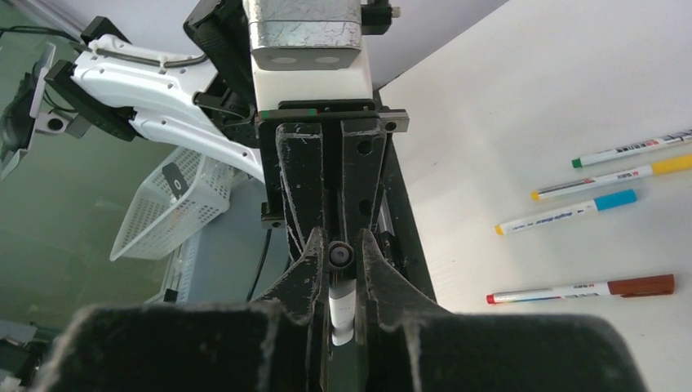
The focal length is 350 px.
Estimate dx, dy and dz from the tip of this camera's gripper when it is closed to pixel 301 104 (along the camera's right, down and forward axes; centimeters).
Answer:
(-2.3, -6.4, 3.3)

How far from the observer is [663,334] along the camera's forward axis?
253mm

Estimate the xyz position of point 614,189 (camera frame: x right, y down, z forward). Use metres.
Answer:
(0.240, -0.006, 0.316)

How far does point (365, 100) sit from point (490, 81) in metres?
0.350

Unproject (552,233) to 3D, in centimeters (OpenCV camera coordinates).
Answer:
(19.3, 3.6, 33.2)

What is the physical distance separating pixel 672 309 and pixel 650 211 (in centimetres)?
8.0

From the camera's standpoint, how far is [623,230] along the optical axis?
0.976 ft

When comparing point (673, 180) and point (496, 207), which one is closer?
point (673, 180)

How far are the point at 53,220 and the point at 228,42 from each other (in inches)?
52.62

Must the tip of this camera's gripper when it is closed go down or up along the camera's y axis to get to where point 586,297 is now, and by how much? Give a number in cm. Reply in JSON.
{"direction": "down", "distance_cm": 6.8}

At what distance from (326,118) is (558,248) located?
26.6 centimetres

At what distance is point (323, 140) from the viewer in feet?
0.597

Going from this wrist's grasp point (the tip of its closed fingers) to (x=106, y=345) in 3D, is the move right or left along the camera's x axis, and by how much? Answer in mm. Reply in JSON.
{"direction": "left", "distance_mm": 21}

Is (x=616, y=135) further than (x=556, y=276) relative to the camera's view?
Yes

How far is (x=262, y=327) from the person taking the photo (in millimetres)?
33

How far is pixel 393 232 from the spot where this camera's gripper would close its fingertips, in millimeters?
312

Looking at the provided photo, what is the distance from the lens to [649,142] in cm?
31.1

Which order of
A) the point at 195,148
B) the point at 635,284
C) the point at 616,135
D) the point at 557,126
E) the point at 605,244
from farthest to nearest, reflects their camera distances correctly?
the point at 195,148, the point at 557,126, the point at 616,135, the point at 605,244, the point at 635,284

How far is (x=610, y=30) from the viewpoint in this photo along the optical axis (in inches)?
15.44

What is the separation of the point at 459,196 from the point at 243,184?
52.1 centimetres

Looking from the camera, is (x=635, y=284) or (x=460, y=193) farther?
(x=460, y=193)

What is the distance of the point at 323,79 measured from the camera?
0.588ft

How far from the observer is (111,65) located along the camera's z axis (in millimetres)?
366

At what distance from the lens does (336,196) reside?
0.196m

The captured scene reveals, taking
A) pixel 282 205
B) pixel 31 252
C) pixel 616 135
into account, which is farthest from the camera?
pixel 31 252

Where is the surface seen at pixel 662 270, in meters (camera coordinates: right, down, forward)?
(0.243, 0.058, 0.270)

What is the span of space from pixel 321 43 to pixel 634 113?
1.143 feet
